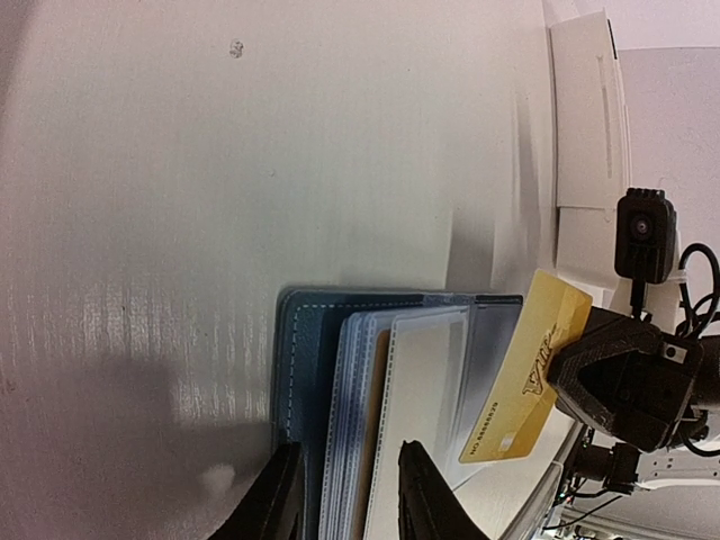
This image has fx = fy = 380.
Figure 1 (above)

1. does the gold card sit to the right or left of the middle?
right
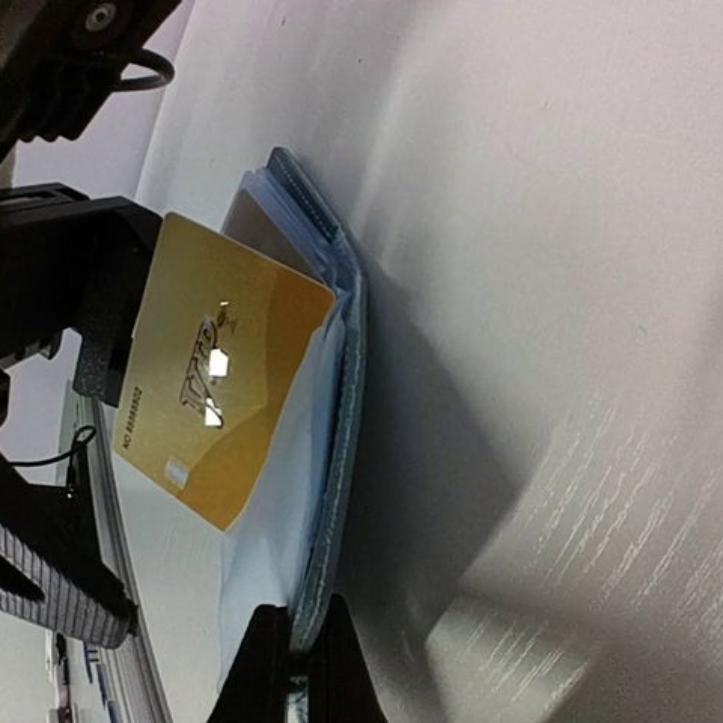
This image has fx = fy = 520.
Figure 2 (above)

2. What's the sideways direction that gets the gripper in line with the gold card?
left
